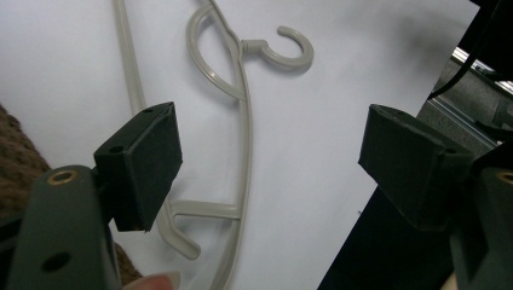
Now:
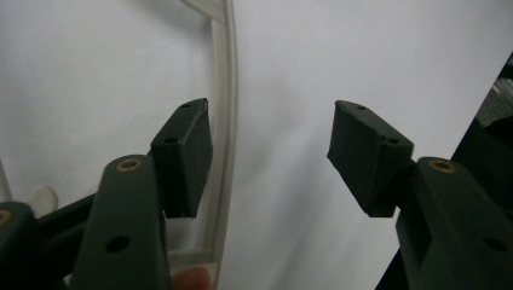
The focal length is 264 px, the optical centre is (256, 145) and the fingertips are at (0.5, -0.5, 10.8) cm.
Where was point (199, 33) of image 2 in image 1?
[231, 107]
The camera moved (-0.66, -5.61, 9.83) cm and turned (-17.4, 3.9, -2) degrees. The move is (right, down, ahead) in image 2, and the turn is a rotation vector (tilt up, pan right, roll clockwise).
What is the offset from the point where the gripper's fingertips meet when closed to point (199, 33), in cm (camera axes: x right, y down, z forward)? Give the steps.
Match in image 1: (231, 107)
Lens distortion: small, but the shift is too small to rely on once the turn is undone
Estimated depth ≈ 12.2 cm
Right of the camera = (x - centre x) × depth / focal length = (199 - 256) × 12.2 / 264 = -2.6 cm
Down from the camera = (y - centre y) × depth / focal length = (33 - 145) × 12.2 / 264 = -5.2 cm
Offset = (right, down, depth) - fingertips = (-2.6, -5.2, 12.2) - (0.5, -0.5, 10.8) = (-3.1, -4.7, 1.4) cm
Between the fingers? no
